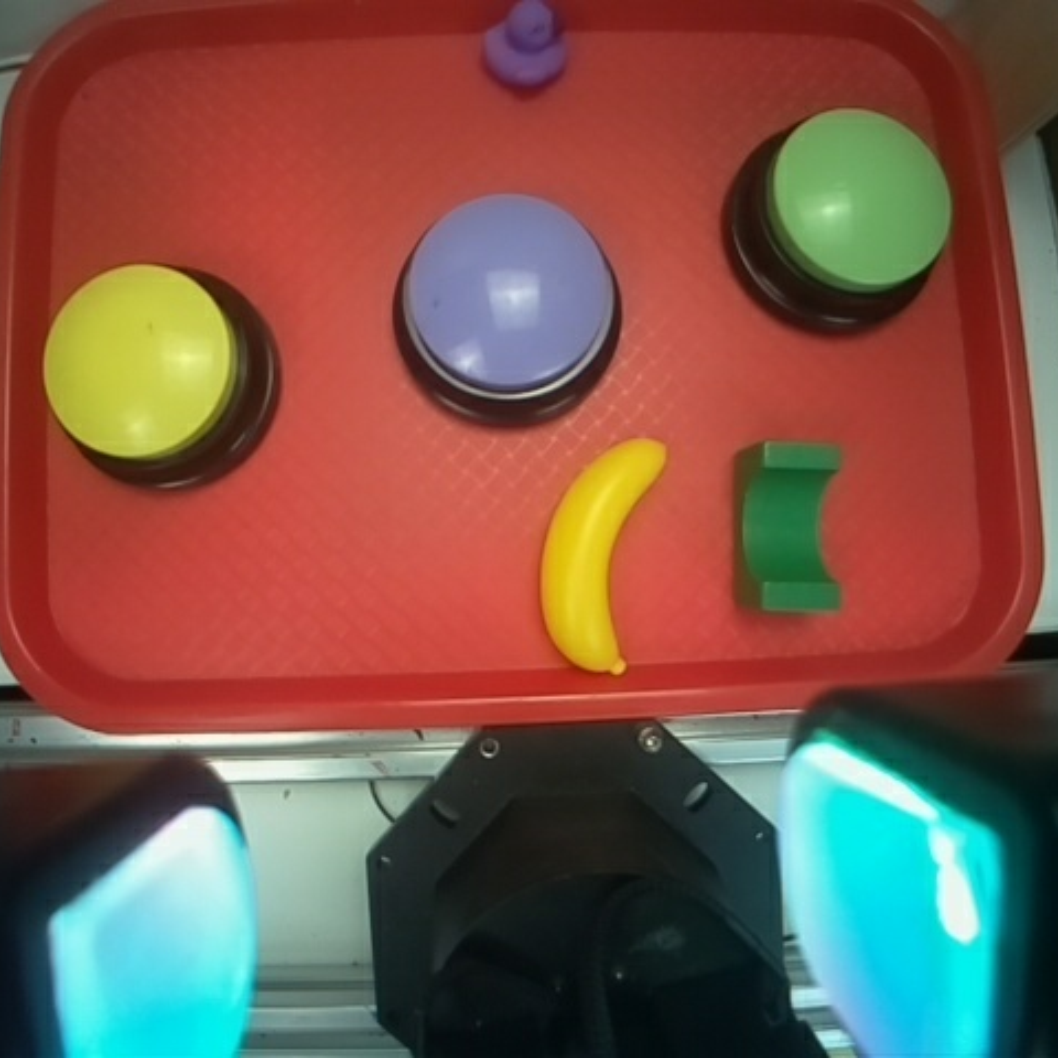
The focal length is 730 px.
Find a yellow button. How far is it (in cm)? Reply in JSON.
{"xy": [139, 362], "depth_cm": 24.8}
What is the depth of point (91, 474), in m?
0.28
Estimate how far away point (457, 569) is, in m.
0.28
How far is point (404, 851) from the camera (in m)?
0.26
